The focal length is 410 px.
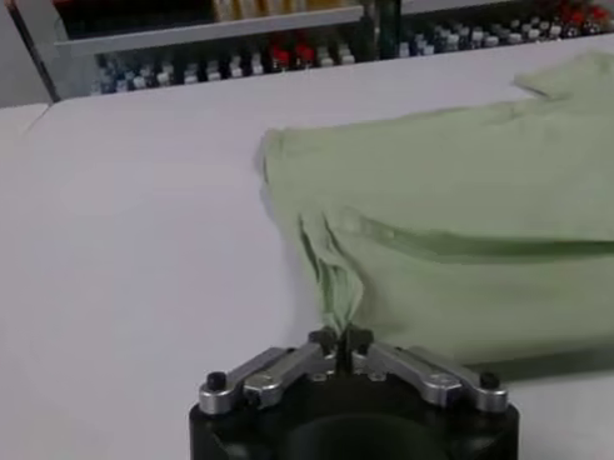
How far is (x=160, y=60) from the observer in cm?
140.7

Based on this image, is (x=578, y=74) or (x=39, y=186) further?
(x=578, y=74)

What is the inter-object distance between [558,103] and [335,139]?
0.270 meters

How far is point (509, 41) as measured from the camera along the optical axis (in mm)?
1358

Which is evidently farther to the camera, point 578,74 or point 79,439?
point 578,74

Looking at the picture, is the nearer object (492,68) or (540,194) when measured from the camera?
(540,194)

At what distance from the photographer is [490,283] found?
28.3 cm

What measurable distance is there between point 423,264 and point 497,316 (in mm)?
62

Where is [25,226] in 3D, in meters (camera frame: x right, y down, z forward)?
(-0.262, -0.003, 0.386)

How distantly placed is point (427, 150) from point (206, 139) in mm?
251

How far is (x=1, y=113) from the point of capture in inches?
23.42

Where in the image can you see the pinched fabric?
[339,293]

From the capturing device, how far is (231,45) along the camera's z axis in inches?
57.16

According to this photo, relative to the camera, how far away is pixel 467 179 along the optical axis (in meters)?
0.385

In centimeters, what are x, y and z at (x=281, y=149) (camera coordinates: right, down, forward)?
(-2.7, -8.8, 45.2)

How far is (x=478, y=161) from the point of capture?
406mm

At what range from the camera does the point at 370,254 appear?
309mm

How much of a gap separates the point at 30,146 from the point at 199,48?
107.4 cm
